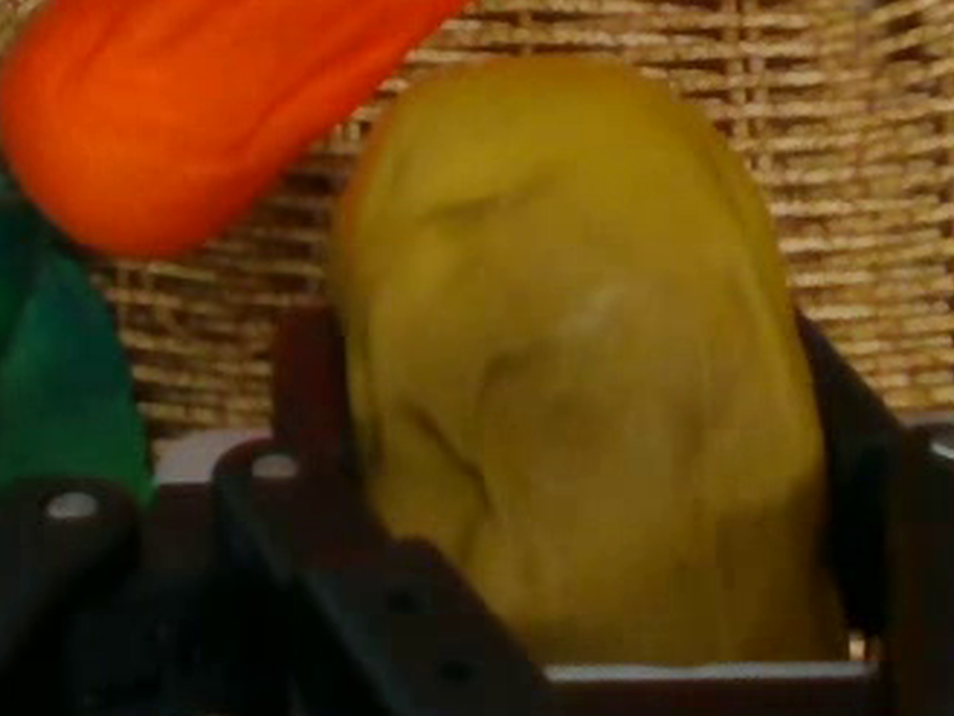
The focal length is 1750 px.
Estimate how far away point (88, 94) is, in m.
0.23
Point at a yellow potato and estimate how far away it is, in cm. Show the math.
Pixel: (572, 360)
Edges: (352, 411), (795, 338)
Size in pixels = sqrt((795 - 352)^2 + (411 - 338)^2) = 449 px
Actual size ≈ 4.1 cm
Depth = focal length * actual size / size in pixels = 1750 * 4.1 / 449 = 16.0 cm
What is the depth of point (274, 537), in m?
0.13
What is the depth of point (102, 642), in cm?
13.7
